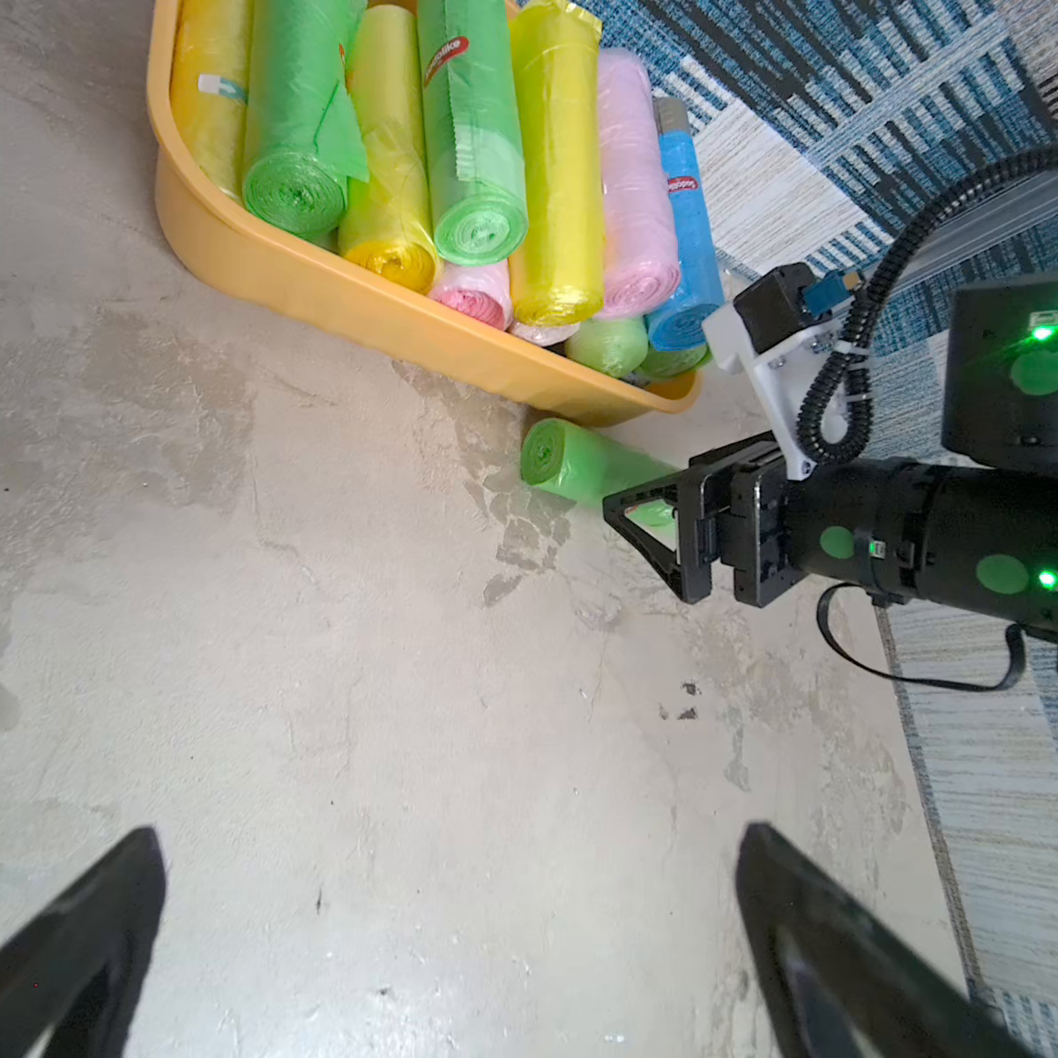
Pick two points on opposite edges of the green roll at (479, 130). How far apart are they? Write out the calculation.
True span ≈ 4.0 cm
Endpoints: (425, 135), (519, 127)
Span in the image = √((519 − 425)² + (135 − 127)²) = 94 px
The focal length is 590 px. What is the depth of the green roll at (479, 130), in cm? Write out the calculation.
Distance = focal length × true span / span in the image = 590 × 4.0 / 94 = 25.1 cm
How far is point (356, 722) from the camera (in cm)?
27.6
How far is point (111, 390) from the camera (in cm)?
25.1
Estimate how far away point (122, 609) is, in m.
0.233
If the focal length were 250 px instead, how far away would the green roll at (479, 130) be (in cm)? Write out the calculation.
Distance = focal length × true span / span in the image = 250 × 4.0 / 94 = 10.6 cm
